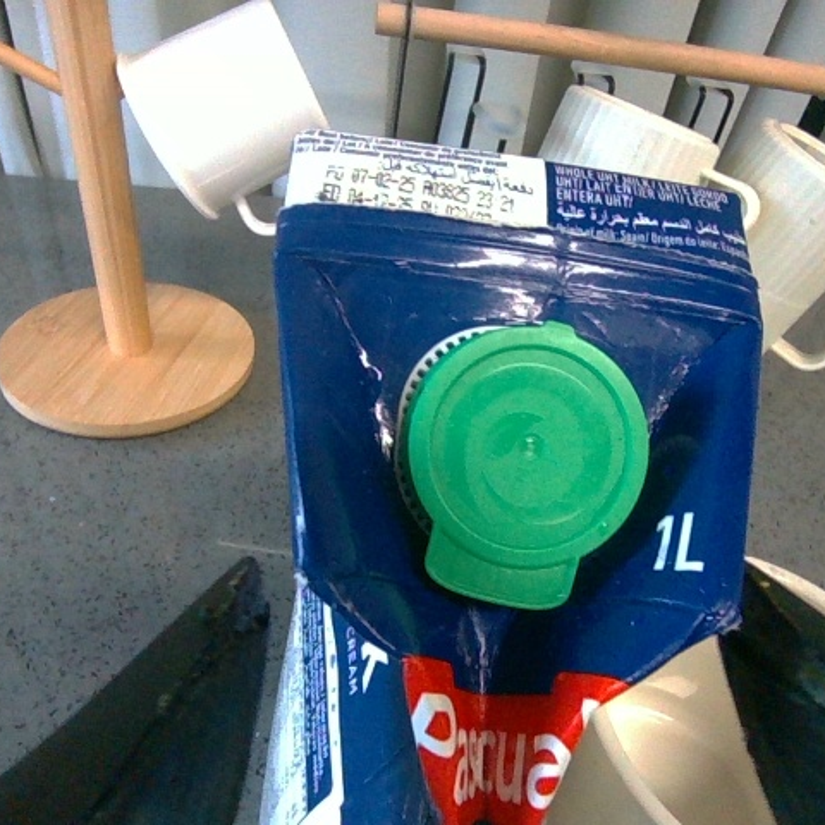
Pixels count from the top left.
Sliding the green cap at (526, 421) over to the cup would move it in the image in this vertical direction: up.
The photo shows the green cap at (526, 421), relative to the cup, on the right.
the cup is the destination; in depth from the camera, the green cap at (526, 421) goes farther
